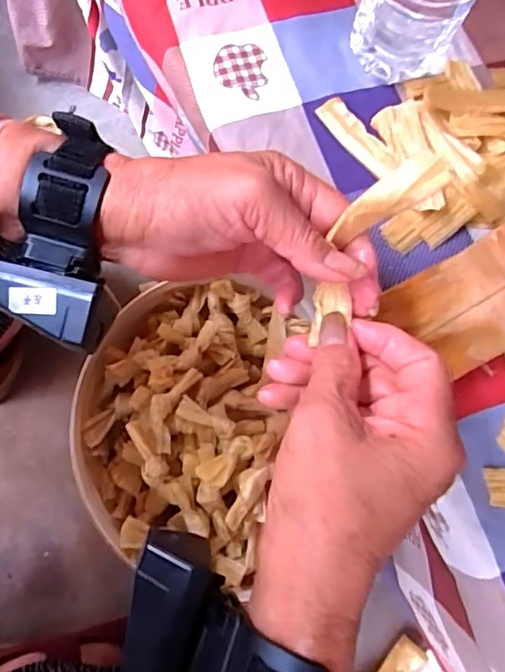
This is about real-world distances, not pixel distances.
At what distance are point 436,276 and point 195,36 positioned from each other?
0.816 feet

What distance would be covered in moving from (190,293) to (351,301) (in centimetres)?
24.7

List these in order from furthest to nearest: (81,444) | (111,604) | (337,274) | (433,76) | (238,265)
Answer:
(111,604) → (81,444) → (433,76) → (238,265) → (337,274)

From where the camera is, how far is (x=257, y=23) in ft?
1.279

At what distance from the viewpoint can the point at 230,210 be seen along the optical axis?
0.231 m

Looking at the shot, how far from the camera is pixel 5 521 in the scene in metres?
0.646

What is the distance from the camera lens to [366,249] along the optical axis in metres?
0.267

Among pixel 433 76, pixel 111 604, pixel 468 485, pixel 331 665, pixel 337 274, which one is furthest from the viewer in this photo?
pixel 111 604

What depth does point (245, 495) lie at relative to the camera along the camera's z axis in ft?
1.362

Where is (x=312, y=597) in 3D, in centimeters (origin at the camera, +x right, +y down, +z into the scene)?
(2.0, 9.1, 21.7)

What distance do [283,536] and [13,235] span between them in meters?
0.181

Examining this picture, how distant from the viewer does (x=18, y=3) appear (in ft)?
2.069

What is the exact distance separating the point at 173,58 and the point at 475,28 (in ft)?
0.765

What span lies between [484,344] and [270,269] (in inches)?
5.28

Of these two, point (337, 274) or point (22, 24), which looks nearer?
point (337, 274)

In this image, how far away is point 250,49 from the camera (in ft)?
1.253

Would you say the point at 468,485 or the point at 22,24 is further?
the point at 22,24

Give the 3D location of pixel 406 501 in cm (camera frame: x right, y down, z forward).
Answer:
(5.8, 6.1, 22.9)

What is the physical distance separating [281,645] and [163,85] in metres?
0.463

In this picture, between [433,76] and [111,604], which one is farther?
[111,604]

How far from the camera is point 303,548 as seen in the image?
0.722ft

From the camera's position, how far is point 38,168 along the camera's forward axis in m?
0.229

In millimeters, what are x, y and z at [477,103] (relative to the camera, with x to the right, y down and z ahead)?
(159, -166, 374)
